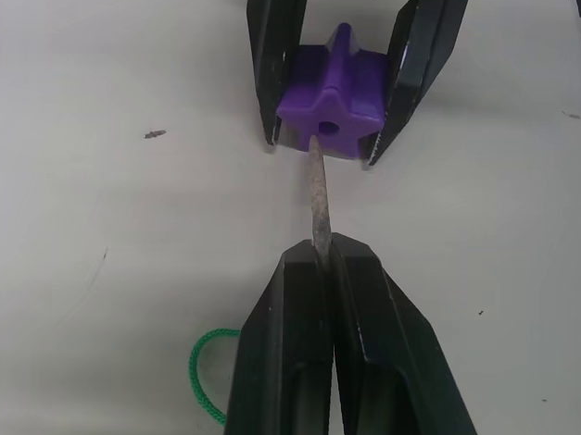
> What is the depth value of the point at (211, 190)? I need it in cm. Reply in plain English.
I'd estimate 11.7 cm.
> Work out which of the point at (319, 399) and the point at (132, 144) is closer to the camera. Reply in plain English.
The point at (319, 399) is closer.
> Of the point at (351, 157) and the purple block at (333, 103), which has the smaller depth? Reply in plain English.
The purple block at (333, 103) is closer to the camera.
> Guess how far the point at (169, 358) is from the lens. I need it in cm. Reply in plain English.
It's roughly 9.6 cm from the lens.
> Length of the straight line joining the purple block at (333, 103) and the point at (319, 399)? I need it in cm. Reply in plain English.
Straight line: 7.7 cm.
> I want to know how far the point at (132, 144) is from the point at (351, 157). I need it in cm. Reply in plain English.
My estimate is 7.5 cm.
